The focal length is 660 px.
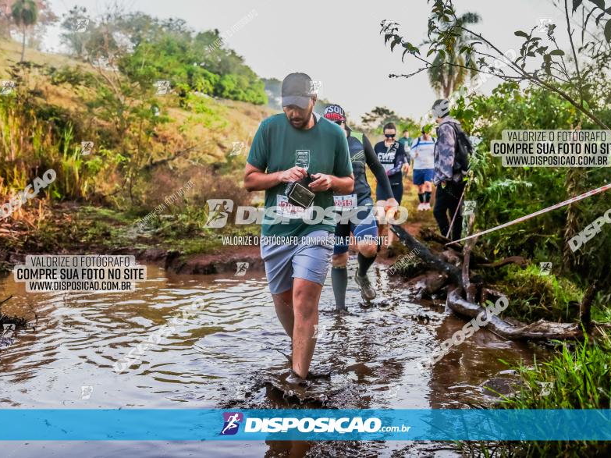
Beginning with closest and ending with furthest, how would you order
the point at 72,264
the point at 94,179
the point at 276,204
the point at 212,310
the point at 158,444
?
the point at 158,444
the point at 276,204
the point at 212,310
the point at 72,264
the point at 94,179

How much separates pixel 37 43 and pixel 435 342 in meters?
25.1

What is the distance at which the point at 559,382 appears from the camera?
3608 millimetres

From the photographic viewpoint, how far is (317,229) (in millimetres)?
4687

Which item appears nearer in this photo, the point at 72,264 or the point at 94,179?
the point at 72,264

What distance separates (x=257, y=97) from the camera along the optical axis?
1143 inches

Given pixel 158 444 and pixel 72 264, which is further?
pixel 72 264

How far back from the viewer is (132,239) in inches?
480

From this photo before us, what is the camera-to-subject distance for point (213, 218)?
44.8 feet

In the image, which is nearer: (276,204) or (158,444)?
(158,444)

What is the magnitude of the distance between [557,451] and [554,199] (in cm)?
552

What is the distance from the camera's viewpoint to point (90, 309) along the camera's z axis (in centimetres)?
762

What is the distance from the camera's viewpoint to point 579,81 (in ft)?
12.5

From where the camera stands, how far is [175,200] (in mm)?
13929

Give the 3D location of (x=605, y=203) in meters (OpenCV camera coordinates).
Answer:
(3.48, -0.30, 7.60)

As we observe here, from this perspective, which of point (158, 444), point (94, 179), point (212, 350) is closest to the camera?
point (158, 444)

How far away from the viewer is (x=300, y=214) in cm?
465

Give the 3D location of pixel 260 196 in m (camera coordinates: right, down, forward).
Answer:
(-1.22, -0.88, 17.83)

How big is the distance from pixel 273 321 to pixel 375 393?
2.58m

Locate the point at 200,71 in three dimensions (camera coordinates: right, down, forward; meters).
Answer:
(-3.71, -5.59, 23.47)

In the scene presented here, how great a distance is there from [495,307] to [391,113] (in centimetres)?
2093

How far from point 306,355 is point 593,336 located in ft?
7.51

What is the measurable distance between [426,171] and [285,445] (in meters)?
11.8
